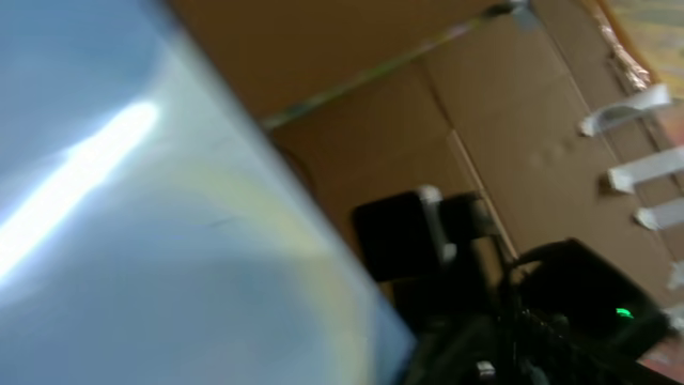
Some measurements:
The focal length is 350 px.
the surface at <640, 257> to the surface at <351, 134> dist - 29.7 inches
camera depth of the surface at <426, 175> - 35.0 inches
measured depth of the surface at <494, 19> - 34.4 inches
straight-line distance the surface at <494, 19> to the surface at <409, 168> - 17.0 inches
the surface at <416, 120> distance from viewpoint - 35.3 inches
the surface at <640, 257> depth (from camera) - 31.8 inches
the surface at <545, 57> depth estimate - 33.5 inches
